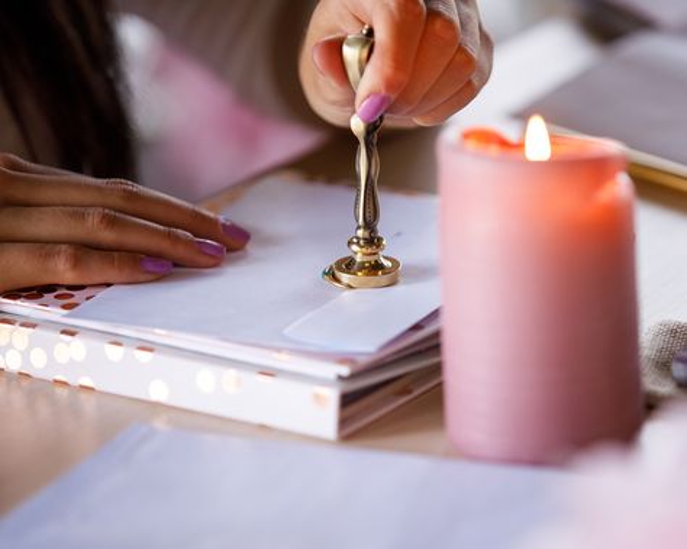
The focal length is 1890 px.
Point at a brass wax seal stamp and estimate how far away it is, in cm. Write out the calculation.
Location: (365, 191)
Edge pixels: (363, 29), (365, 287)
Apparent span = sqrt((365 - 363)^2 + (287 - 29)^2) = 258 px
Actual span ≈ 9.8 cm
Distance = focal length * actual span / apparent span = 1890 * 9.8 / 258 = 71.8 cm
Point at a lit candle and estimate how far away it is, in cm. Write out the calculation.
Location: (536, 294)
Edge pixels: (531, 120), (542, 459)
Apparent span = sqrt((542 - 531)^2 + (459 - 120)^2) = 339 px
Actual span ≈ 10.7 cm
Distance = focal length * actual span / apparent span = 1890 * 10.7 / 339 = 59.7 cm
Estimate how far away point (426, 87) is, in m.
0.741
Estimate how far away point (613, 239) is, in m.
0.595
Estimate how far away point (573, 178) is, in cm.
58.6
